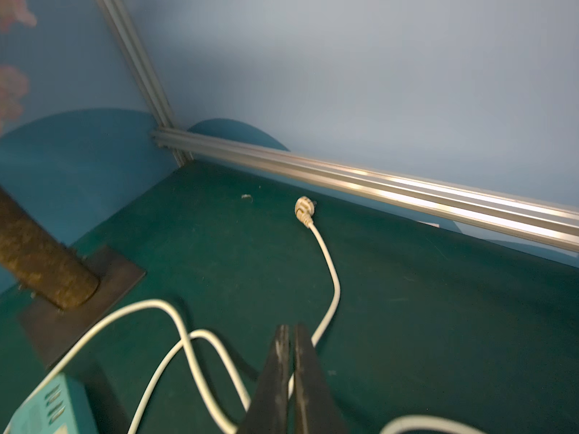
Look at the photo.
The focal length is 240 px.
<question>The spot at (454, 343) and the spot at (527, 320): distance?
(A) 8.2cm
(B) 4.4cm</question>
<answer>A</answer>
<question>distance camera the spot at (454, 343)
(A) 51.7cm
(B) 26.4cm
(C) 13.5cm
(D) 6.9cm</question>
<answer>B</answer>
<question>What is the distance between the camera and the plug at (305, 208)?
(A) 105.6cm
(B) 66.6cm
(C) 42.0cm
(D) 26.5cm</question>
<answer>C</answer>
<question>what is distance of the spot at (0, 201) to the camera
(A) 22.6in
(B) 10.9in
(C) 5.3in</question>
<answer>B</answer>
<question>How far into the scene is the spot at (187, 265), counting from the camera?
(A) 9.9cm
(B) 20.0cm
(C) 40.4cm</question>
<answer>C</answer>
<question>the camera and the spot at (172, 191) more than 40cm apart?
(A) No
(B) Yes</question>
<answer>B</answer>
